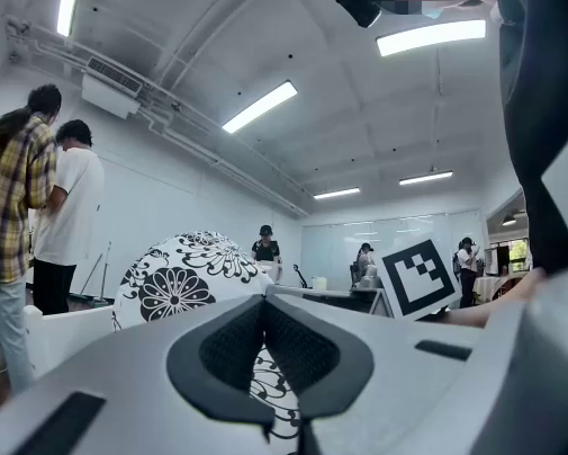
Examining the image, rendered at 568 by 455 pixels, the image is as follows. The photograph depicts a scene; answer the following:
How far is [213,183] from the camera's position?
3348 mm

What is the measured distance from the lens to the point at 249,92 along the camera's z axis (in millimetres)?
2317

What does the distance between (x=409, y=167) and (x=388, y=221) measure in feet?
5.288

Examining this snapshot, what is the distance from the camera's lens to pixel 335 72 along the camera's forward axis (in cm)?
194.4

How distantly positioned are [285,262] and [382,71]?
5.103 m

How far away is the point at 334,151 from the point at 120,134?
4.445m

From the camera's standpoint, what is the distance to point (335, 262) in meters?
4.955

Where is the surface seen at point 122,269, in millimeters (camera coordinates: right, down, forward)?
(-2409, 702, 1888)

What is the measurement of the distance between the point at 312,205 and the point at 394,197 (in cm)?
260.4

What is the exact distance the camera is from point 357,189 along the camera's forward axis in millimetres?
3944

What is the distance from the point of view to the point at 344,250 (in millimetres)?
4909

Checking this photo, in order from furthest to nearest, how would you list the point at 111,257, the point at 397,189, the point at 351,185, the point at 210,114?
the point at 351,185, the point at 397,189, the point at 210,114, the point at 111,257

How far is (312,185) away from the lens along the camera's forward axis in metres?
5.451

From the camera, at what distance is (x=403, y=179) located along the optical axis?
334.3cm

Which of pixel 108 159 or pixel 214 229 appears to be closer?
pixel 108 159

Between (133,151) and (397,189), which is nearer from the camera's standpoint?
(133,151)

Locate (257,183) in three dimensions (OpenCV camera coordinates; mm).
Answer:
(-592, -989, 3646)
